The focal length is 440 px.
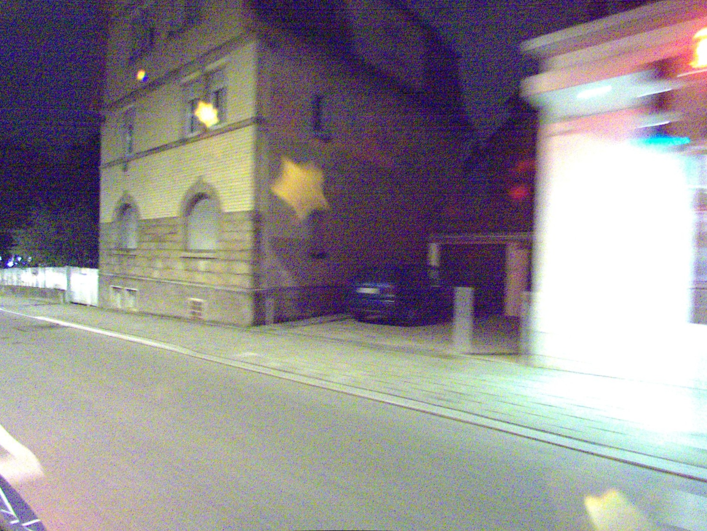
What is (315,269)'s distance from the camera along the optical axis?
1155 centimetres

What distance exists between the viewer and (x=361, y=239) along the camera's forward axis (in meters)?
13.0

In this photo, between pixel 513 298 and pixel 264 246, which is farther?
pixel 513 298

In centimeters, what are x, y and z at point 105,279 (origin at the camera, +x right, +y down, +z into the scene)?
(-875, 48, 1542)

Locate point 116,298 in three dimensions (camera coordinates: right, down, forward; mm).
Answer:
(-8249, 1103, 15231)

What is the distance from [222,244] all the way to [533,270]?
8.10 meters

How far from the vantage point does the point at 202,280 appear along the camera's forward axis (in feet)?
37.2

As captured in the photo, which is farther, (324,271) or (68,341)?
(324,271)

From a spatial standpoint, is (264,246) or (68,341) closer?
(68,341)

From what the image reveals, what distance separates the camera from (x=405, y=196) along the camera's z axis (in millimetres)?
14603

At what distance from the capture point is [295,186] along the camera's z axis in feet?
35.9

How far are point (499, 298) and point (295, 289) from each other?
5872mm

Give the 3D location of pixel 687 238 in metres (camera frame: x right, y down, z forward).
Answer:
(3.68, -0.29, 4.92)

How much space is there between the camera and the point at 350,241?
12570mm

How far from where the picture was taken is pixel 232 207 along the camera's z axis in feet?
34.3

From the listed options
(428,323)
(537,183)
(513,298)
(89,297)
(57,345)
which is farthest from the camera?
(537,183)

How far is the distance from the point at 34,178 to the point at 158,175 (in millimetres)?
28454

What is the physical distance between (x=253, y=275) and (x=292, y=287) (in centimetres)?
119

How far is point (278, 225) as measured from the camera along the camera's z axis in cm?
1057

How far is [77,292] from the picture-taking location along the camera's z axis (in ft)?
57.6

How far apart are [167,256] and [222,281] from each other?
2.86 metres

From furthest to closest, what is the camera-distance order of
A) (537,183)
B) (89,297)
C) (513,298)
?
(537,183)
(89,297)
(513,298)

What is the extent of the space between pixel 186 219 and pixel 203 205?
83 centimetres
